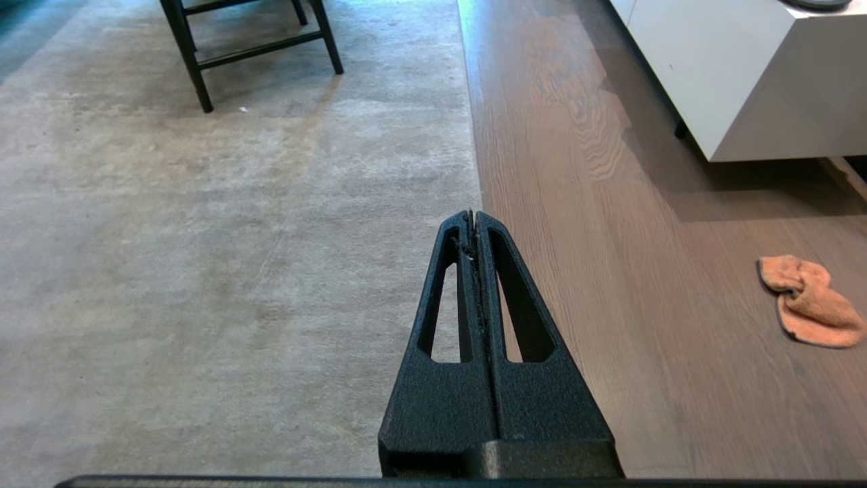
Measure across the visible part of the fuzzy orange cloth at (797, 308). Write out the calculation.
Physical size ≈ 11.0 cm
Endpoints: (780, 322), (829, 285)
Size in the image = √((829 − 780)² + (322 − 285)²) = 61 px
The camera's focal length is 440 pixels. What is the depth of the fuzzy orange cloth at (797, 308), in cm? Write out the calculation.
Depth = focal length × physical size ÷ size in the image = 440 × 11.0 ÷ 61 = 79.3 cm
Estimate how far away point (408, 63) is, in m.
1.377
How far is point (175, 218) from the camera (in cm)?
101.4
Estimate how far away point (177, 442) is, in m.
0.721
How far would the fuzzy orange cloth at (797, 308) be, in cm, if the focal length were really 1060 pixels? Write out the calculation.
Depth = focal length × physical size ÷ size in the image = 1060 × 11.0 ÷ 61 = 191.1 cm
